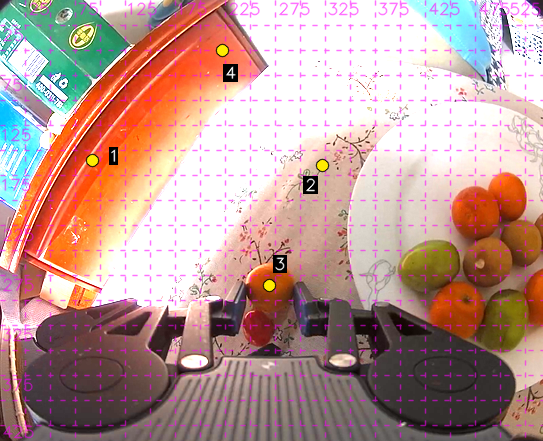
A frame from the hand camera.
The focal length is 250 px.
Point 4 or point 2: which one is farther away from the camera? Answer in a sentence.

Measured from the camera, the farther of point 4 and point 2 is point 4.

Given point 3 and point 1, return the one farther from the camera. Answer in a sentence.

Comparing how far point 3 and point 1 are from the camera, the farther is point 1.

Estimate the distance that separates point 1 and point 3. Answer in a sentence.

The direct distance between point 1 and point 3 works out to 10.8 inches.

